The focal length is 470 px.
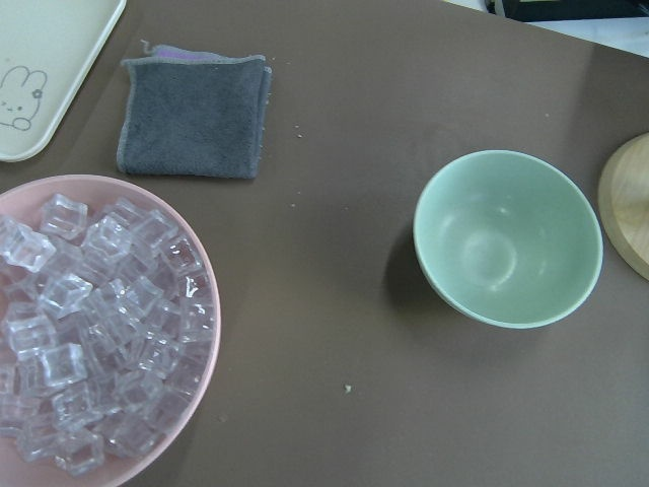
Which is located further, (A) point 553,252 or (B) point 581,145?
(B) point 581,145

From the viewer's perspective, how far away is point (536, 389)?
14.17 inches

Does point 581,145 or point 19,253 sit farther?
point 581,145

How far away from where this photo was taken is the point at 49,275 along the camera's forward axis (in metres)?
0.334

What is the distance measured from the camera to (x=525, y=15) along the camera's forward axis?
1.905ft

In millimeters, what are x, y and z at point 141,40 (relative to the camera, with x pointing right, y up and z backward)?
(-182, 199, -462)

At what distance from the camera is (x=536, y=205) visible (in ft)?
1.212

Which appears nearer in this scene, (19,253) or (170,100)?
(19,253)

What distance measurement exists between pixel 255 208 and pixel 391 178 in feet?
0.404

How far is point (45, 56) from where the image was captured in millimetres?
457

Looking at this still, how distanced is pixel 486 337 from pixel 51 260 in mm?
331

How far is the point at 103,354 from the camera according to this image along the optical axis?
0.321 metres

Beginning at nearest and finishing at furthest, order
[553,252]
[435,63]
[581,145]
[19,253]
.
1. [19,253]
2. [553,252]
3. [581,145]
4. [435,63]

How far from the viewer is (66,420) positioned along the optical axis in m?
0.311

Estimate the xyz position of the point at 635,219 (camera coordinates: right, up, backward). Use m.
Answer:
(0.257, 0.019, -0.389)

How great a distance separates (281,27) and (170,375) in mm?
343

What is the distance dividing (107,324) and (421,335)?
0.231m

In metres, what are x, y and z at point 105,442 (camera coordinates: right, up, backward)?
(-0.143, -0.131, -0.305)

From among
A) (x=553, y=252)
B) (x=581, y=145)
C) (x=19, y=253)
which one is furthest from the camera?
(x=581, y=145)

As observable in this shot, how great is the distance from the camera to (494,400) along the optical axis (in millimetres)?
358

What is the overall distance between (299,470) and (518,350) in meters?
0.191

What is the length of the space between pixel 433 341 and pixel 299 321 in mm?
108

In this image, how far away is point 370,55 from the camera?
0.453 m
